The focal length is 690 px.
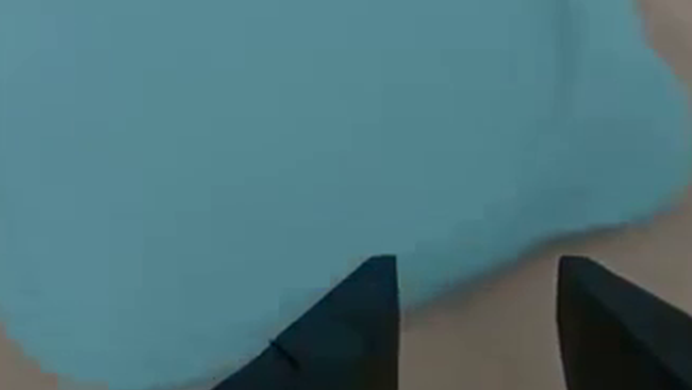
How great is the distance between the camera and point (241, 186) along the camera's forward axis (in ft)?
0.53

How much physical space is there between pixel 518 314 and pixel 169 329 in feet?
0.26

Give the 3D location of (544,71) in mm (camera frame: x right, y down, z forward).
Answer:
(41, -26, 139)

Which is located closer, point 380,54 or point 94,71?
point 380,54

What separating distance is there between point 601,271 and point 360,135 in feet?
0.23

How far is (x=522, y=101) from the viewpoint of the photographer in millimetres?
140

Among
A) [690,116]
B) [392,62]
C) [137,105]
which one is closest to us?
[690,116]

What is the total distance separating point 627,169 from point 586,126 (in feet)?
0.04

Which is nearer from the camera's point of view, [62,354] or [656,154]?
[656,154]

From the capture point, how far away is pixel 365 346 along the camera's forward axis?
73 mm

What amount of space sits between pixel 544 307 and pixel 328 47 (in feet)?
0.24

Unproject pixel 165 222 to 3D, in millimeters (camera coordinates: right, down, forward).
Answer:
(-41, 6, 166)

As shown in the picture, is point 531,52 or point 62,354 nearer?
point 531,52

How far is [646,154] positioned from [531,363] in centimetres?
4.7

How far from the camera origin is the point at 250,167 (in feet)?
0.53

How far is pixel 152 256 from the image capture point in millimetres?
167

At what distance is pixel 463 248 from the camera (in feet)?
0.47

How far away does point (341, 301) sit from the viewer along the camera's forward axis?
0.280ft

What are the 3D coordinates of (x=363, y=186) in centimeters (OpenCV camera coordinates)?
(0.4, -0.2, 15.0)

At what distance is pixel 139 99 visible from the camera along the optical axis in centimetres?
17.2

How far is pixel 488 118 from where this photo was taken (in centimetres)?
14.2

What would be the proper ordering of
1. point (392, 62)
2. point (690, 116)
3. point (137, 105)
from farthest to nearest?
point (137, 105) → point (392, 62) → point (690, 116)

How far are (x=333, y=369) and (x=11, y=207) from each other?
0.461 ft
